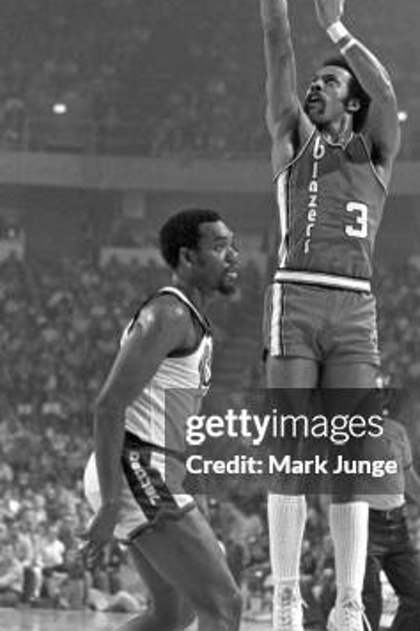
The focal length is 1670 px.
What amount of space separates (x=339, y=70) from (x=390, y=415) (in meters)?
3.89

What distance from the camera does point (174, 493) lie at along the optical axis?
19.1ft

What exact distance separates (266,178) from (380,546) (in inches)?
789

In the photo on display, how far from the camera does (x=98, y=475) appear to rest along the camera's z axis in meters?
5.72

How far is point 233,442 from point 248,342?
14.7m

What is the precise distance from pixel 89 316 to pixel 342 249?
2094cm

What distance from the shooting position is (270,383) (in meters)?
7.03

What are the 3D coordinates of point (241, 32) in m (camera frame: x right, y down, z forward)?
(0.62, -5.50, 32.33)

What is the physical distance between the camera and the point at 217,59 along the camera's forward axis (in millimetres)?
31986

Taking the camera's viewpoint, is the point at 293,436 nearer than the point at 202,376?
No

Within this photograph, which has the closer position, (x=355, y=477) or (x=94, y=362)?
(x=355, y=477)

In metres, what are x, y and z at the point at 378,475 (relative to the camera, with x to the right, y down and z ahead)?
(0.75, 0.72, 7.47)

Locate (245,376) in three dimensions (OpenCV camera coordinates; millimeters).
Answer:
(573, 987, 27041)

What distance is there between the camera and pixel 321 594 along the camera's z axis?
1719 centimetres

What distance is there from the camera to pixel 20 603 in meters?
20.1

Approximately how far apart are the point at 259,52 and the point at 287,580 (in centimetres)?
2629

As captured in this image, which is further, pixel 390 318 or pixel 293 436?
pixel 390 318

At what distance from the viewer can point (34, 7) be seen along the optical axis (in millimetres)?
32251

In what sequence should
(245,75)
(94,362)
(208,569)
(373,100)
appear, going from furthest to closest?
(245,75) > (94,362) > (373,100) > (208,569)

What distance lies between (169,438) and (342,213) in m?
1.58

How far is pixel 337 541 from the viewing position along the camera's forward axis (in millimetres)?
7017

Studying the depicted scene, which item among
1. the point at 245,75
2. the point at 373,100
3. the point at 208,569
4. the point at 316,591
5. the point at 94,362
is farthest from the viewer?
the point at 245,75

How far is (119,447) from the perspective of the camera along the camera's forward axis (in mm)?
5682
